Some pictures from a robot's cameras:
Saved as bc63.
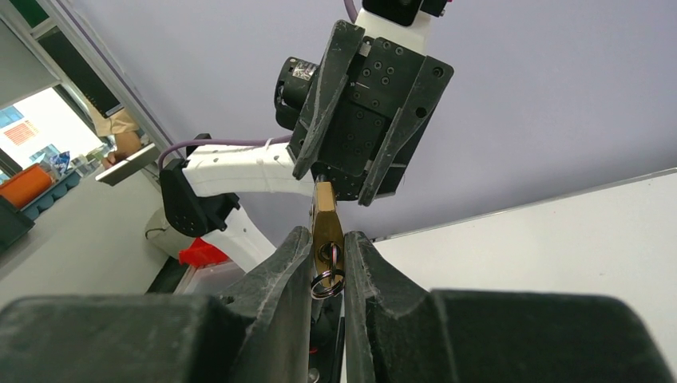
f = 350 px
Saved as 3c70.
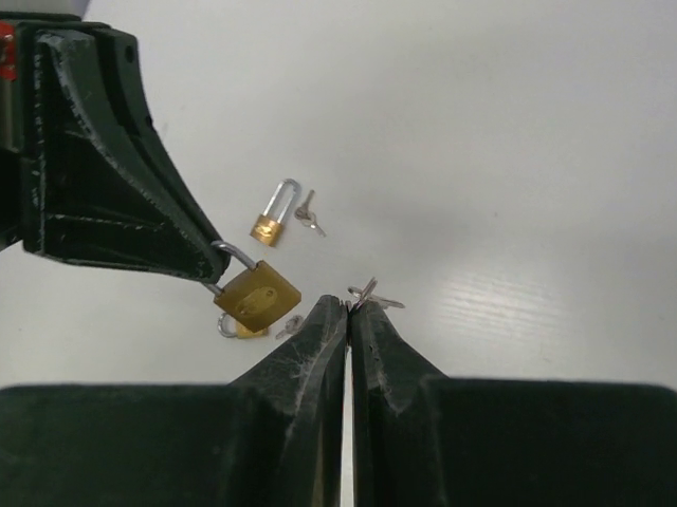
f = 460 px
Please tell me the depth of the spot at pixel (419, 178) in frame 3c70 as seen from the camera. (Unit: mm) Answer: 434 millimetres
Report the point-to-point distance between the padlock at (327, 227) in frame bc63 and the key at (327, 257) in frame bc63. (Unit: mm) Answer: 13 millimetres
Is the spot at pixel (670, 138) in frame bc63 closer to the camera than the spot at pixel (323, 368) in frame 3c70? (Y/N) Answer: N
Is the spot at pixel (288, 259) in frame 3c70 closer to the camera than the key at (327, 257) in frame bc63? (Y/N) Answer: N
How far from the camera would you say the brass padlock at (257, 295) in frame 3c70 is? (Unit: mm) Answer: 250 millimetres
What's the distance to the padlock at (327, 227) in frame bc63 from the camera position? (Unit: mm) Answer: 139 millimetres
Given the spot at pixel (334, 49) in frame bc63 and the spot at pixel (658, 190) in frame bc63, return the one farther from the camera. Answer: the spot at pixel (658, 190) in frame bc63
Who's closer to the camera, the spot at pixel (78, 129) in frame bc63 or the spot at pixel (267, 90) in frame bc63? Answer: the spot at pixel (267, 90) in frame bc63
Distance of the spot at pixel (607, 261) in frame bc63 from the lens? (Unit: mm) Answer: 565 millimetres
